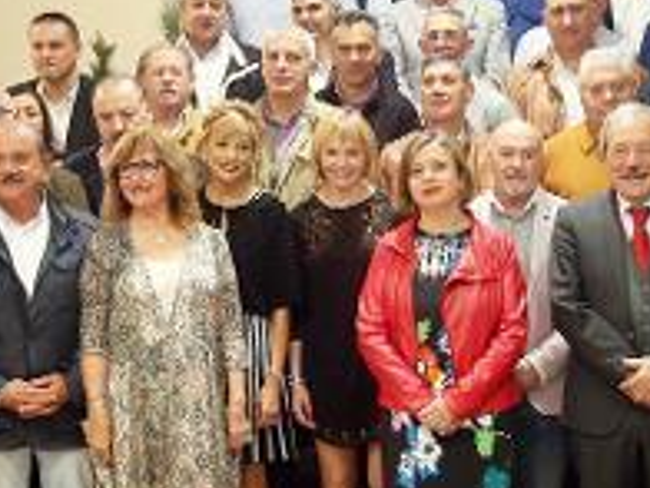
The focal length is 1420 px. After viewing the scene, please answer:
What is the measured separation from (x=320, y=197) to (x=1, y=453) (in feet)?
3.73

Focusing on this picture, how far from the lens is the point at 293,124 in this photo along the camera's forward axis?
4.46 meters

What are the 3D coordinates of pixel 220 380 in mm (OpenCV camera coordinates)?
(-288, 379, 3952)

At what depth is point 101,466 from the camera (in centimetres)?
386

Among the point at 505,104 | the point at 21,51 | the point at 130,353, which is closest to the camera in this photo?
the point at 130,353

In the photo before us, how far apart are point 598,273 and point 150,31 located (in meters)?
3.65

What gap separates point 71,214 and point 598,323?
150cm

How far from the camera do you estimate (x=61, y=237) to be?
395 centimetres

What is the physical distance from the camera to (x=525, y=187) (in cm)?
397

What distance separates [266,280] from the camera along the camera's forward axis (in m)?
4.04

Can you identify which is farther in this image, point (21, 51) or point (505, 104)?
point (21, 51)

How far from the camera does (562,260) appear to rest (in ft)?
12.5

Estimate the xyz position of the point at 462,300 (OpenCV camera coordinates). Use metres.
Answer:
(0.36, 0.15, 3.70)

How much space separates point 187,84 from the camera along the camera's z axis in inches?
185

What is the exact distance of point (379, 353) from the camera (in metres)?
3.75

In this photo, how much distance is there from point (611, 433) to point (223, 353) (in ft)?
3.55

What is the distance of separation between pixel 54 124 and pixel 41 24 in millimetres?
345

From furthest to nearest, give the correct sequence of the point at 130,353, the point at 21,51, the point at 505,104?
the point at 21,51
the point at 505,104
the point at 130,353

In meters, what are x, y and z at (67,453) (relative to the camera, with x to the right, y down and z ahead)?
(-0.71, 0.58, 3.95)

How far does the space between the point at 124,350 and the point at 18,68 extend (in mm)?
3431

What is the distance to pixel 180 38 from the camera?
596 cm
